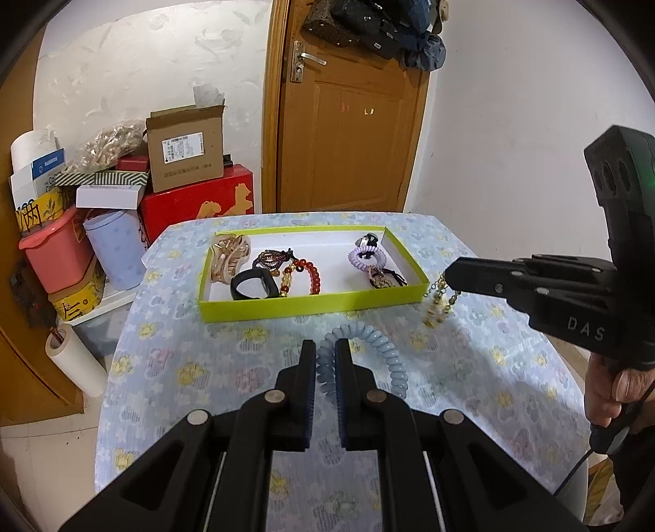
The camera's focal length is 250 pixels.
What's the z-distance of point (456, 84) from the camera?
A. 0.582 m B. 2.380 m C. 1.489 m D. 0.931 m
D
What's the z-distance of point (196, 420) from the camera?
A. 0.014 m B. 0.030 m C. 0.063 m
C
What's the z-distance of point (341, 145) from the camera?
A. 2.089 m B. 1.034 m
B
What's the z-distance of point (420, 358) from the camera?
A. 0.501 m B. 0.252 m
B
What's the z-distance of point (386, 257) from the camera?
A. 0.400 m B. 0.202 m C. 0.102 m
A
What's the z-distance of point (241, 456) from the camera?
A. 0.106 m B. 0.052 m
B
